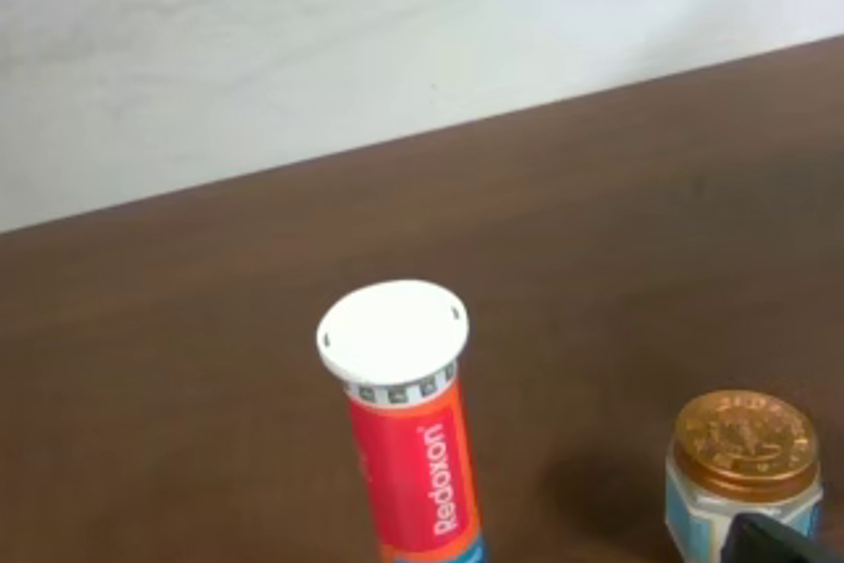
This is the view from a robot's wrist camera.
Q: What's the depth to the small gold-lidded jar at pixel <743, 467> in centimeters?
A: The picture puts the small gold-lidded jar at pixel <743, 467> at a depth of 24.0 cm.
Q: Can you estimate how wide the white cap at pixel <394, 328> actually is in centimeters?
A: The white cap at pixel <394, 328> has a width of 3.2 cm.
